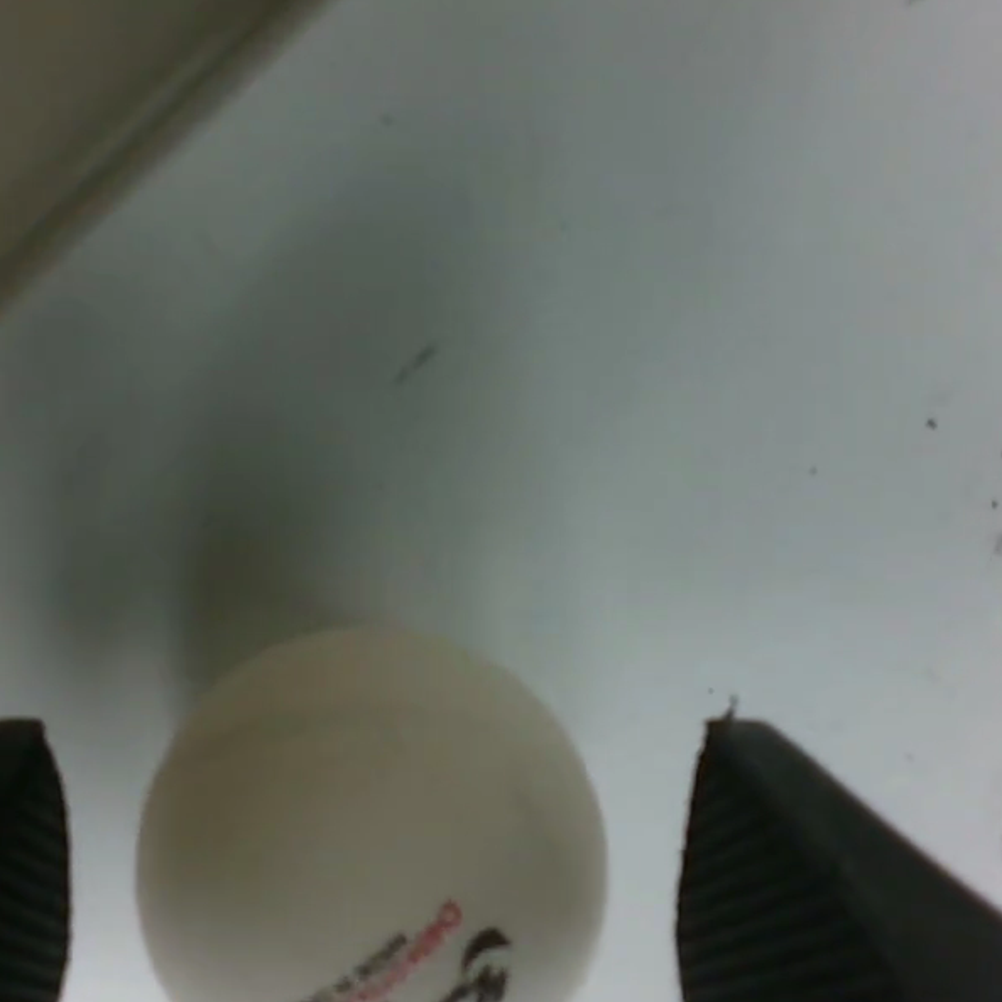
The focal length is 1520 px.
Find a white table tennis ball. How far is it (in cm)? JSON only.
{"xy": [367, 838], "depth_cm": 11.2}
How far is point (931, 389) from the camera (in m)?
0.158
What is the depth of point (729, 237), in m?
0.156
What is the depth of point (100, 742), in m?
0.147
